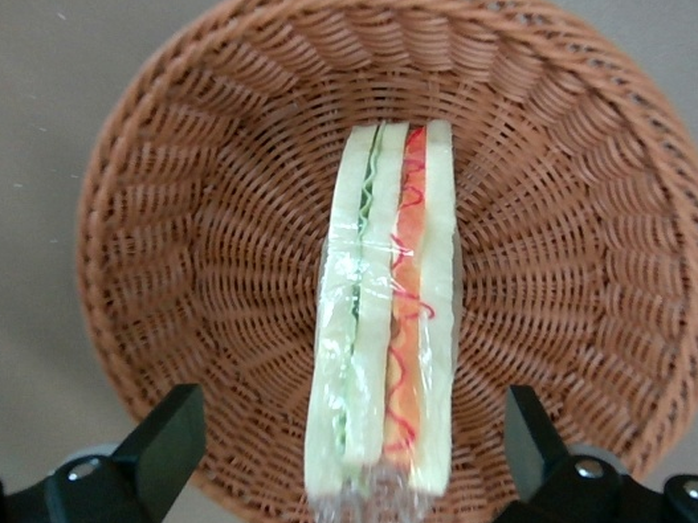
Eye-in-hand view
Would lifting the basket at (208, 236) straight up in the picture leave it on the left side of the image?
Yes.
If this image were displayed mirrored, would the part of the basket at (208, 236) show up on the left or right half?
Right.
